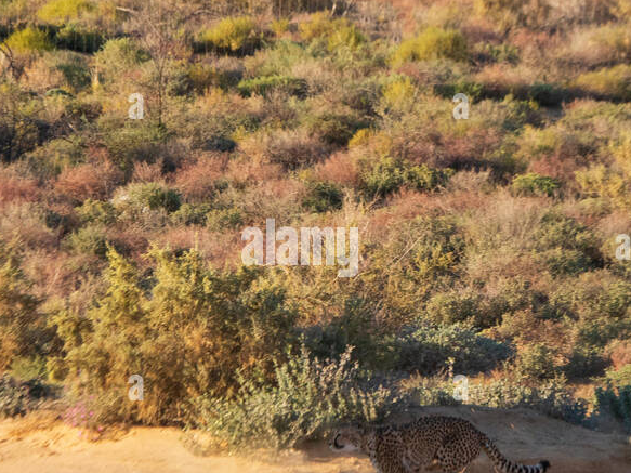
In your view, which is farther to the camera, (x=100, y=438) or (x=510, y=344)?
(x=510, y=344)

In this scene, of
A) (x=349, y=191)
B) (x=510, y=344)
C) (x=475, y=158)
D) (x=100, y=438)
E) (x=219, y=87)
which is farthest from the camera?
(x=219, y=87)

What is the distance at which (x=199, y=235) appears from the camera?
12.6 metres

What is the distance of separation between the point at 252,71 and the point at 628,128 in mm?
7523

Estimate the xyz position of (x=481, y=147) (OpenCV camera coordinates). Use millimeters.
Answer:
(2694, -1433, 17283)

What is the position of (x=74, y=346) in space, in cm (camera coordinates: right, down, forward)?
(-187, 86, 810)

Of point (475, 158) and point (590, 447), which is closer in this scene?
point (590, 447)

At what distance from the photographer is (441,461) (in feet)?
22.8

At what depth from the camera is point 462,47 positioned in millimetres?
23274

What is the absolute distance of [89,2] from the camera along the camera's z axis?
25.1m

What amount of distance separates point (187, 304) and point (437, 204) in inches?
288

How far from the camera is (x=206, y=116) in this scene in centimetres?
1797

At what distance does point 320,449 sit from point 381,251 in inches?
166

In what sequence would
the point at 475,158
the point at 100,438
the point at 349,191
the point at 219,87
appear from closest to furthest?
the point at 100,438
the point at 349,191
the point at 475,158
the point at 219,87

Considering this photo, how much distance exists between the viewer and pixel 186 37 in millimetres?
23102

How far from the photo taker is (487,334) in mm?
10596

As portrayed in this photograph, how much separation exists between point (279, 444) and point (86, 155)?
32.4 ft

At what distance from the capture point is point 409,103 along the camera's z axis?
1878 cm

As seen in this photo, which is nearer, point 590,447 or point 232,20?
point 590,447

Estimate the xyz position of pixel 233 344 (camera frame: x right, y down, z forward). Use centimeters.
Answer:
(-62, 82, 786)

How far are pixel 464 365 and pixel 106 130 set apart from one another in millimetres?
9180

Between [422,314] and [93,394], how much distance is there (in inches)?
159

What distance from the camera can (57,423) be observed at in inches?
302
